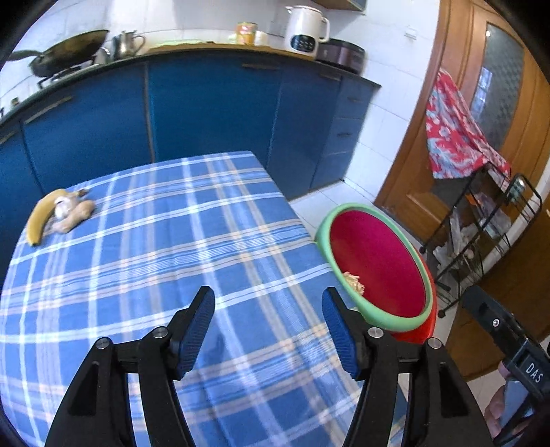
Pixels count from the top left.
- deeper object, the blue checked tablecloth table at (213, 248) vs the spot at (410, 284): spot at (410, 284)
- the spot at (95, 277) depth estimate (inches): 7.7
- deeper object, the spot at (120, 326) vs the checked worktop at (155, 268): checked worktop at (155, 268)
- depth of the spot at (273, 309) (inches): 8.4
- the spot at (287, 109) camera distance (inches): 29.3
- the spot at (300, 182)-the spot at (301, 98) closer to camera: spot at (301, 98)
